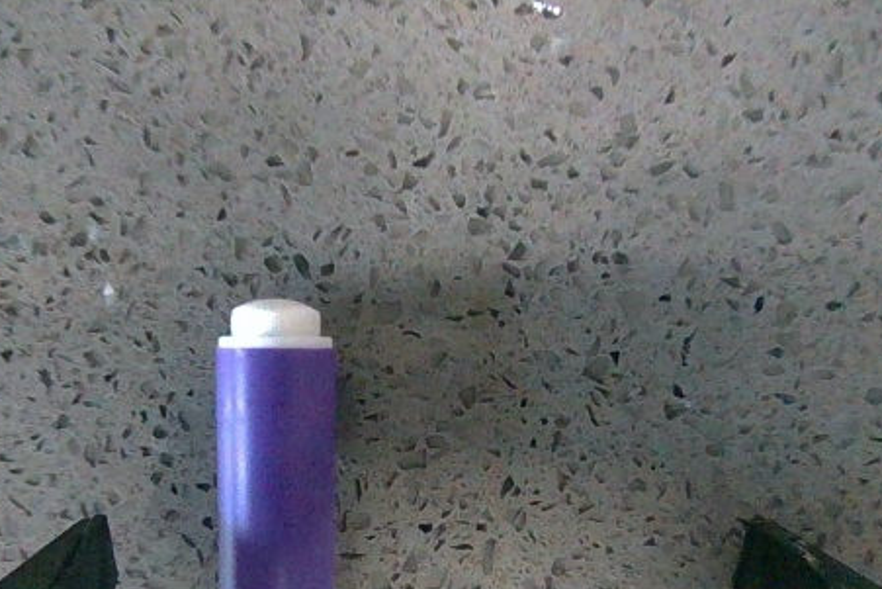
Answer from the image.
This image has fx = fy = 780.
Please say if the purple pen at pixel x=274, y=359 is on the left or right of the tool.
From what I can see, left.
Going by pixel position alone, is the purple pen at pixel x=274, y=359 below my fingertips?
No.
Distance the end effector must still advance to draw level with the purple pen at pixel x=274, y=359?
Something like 0.7 centimeters.
